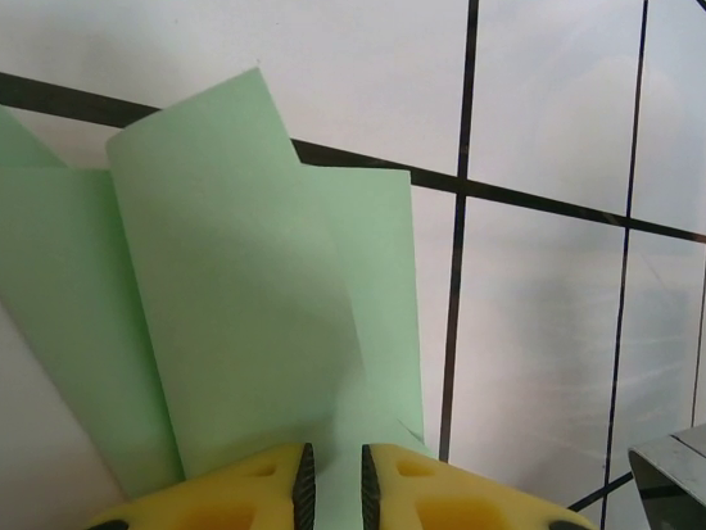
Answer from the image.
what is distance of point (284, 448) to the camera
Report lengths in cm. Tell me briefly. Looking through the camera, point (284, 448) is about 8.5 centimetres away.
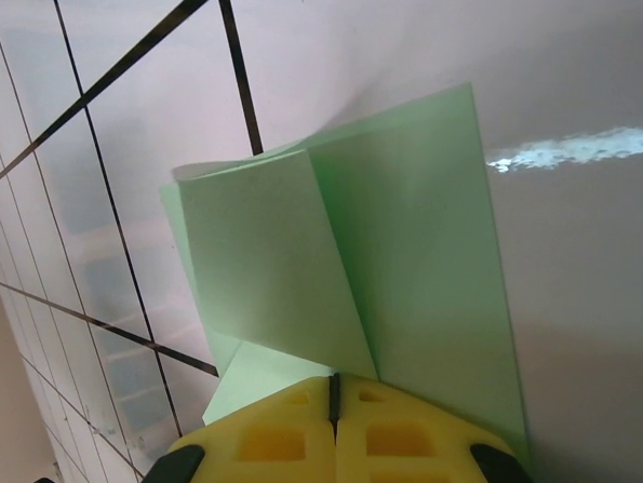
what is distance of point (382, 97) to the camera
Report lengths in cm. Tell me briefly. Looking through the camera, point (382, 97) is about 6.8 centimetres away.
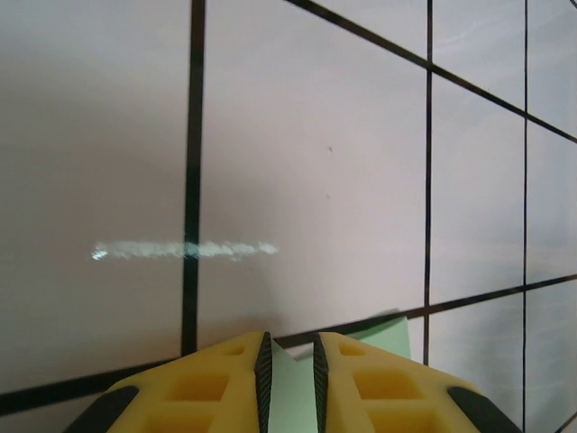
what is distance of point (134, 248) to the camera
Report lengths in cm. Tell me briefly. Looking through the camera, point (134, 248) is about 7.7 centimetres away.
